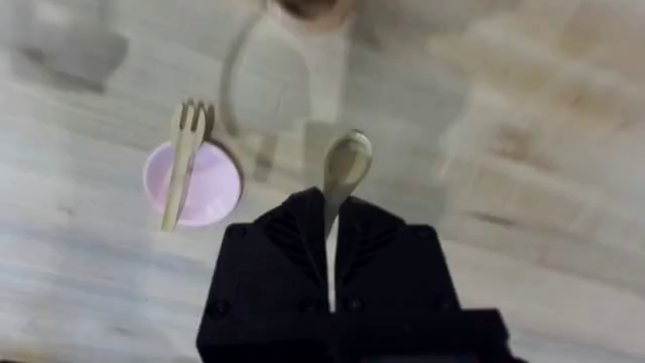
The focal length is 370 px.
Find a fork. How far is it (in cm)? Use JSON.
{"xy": [188, 120], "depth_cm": 28.5}
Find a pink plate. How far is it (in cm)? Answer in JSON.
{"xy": [216, 180], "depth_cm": 31.6}
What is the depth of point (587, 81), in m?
0.305
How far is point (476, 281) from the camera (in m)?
0.384
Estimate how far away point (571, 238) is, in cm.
36.9
